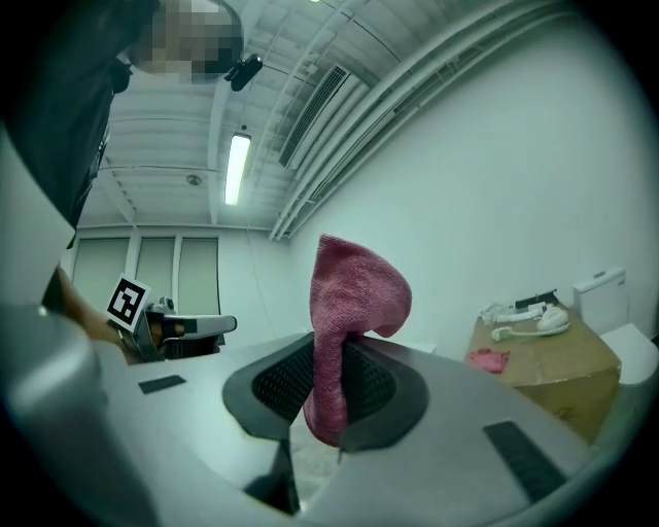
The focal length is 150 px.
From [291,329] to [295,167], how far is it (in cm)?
285.7

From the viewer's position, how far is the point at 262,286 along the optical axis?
290.4cm

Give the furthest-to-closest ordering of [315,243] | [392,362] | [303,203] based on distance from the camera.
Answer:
[315,243] → [303,203] → [392,362]

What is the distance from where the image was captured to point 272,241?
326.1 centimetres

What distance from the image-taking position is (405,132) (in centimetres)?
120.4

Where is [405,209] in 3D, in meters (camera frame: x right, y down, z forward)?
(0.669, -0.465, 1.302)

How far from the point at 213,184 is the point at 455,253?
109.71 inches

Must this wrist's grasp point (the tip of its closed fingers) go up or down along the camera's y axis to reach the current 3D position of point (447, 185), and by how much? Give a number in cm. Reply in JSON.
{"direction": "up", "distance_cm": 63.8}

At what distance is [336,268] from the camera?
0.358 feet

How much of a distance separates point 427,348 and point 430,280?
21.04 inches

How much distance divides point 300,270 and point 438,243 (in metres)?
2.45

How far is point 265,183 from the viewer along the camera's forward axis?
7.072 ft

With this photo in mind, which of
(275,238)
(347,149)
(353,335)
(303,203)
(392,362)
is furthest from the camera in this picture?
(275,238)

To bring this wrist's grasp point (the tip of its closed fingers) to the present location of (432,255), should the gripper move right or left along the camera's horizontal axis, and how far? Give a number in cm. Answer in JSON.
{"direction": "right", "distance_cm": 81.7}

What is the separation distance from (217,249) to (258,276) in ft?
3.20

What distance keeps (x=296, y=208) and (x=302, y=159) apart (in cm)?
81.8

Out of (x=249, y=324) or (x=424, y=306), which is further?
(x=249, y=324)

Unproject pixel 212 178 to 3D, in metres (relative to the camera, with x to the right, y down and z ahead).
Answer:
(-1.538, -1.067, 1.601)

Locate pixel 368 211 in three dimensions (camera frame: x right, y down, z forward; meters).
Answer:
(0.405, -0.542, 1.652)

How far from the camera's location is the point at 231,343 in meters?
2.32

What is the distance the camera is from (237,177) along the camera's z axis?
1.60 m

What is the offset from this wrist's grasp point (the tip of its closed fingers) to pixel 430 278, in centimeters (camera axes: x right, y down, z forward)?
(81.0, 9.0, 102.6)

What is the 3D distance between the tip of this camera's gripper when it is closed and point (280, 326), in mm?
3193

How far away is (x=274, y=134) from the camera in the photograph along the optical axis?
146.5 centimetres

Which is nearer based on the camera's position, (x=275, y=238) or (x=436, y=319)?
(x=436, y=319)

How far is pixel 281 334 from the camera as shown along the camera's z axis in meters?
2.84

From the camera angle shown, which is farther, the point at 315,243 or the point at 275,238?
the point at 275,238
